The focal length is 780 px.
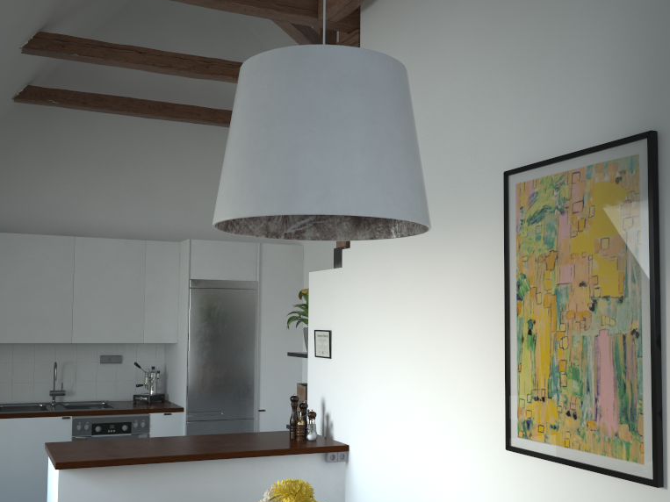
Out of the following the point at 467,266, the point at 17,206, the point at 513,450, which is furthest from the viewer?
the point at 17,206

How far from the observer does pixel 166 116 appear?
705 cm

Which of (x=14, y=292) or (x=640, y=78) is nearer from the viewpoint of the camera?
(x=640, y=78)

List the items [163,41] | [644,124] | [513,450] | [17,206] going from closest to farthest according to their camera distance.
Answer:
[644,124]
[513,450]
[17,206]
[163,41]

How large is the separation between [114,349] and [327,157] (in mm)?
5432

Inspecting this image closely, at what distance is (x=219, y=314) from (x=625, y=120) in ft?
15.0

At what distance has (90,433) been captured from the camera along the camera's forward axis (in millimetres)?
6251

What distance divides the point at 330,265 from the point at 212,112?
1882 millimetres

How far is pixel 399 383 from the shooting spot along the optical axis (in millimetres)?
4149

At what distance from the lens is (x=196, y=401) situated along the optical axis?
6608mm

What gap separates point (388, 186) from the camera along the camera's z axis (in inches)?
88.2

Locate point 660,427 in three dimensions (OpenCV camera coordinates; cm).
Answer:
(107, 58, 254)

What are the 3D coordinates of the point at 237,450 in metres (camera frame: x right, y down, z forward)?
(-0.56, 1.14, 4.41)

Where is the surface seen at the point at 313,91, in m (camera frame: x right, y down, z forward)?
(-0.06, -0.46, 2.25)

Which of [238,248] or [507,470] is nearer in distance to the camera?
[507,470]

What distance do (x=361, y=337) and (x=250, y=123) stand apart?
2.47 metres

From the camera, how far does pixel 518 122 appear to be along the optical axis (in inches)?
131

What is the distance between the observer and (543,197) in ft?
10.2

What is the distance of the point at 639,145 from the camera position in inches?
105

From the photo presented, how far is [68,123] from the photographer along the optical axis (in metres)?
7.12

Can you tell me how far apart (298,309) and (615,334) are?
180 inches

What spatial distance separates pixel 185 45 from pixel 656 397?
6.19m

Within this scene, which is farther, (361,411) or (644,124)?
(361,411)
